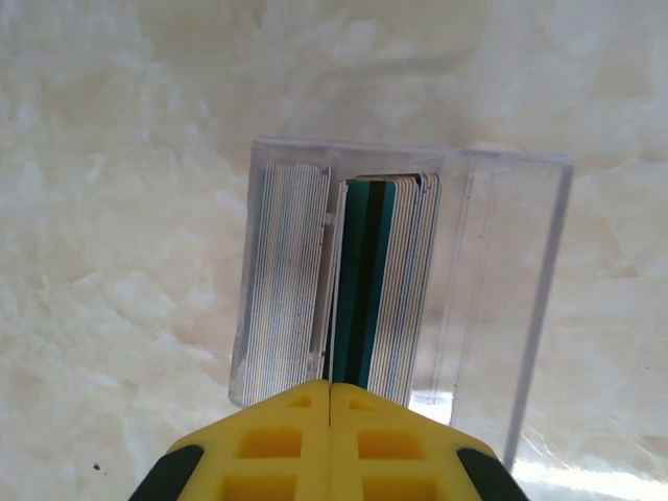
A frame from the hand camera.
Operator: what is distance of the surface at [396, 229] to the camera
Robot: 119 millimeters.
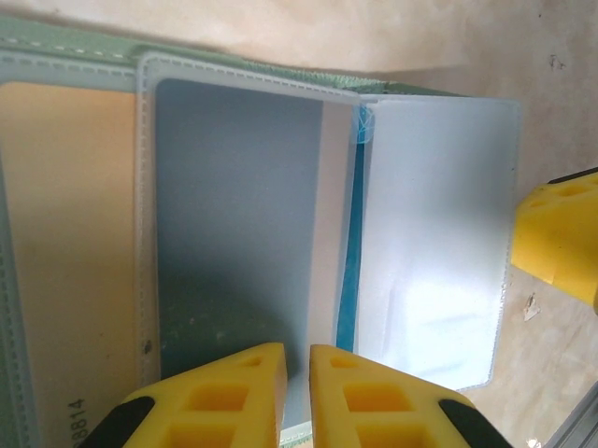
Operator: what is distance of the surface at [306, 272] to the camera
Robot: 92 millimeters.
